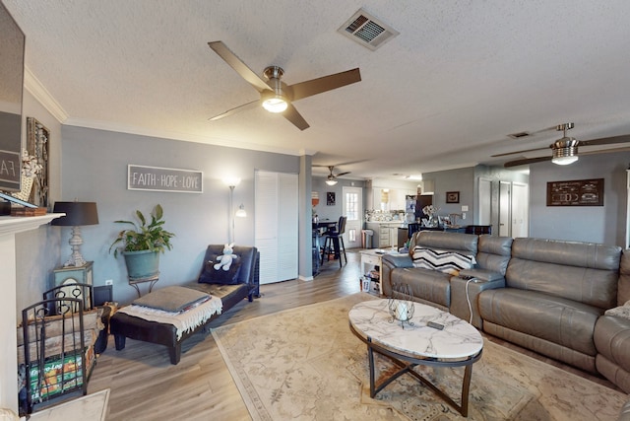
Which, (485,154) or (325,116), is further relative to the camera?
(485,154)

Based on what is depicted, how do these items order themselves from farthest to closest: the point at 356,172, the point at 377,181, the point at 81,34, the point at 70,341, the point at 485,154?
the point at 377,181
the point at 356,172
the point at 485,154
the point at 70,341
the point at 81,34

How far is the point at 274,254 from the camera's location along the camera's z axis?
453 cm

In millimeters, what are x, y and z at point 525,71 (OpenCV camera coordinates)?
(1679, -1109, 1990)

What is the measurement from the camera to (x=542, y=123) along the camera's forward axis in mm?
3242

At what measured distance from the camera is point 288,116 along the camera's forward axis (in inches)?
84.0

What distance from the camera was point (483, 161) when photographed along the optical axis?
5.80 meters

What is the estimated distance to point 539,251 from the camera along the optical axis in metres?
2.74

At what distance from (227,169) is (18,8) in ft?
9.09

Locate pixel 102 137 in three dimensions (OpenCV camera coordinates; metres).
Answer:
(-2.74, -0.94, 3.22)

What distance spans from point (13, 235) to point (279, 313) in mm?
2482

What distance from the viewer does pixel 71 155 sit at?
3.06 m

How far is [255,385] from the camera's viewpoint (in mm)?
1910

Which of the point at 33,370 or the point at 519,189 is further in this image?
the point at 519,189

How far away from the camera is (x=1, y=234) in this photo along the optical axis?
49.0 inches

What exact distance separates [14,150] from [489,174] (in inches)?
316

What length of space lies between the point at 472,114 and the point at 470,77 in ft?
3.31

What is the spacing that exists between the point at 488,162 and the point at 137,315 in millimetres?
7166

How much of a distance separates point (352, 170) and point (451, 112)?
4.03 metres

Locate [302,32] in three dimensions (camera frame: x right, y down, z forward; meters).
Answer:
(-0.08, -1.11, 1.55)

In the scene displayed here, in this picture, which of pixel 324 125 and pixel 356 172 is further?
pixel 356 172

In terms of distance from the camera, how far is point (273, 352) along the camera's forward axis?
234 centimetres

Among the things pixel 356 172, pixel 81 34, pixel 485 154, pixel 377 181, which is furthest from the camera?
pixel 377 181
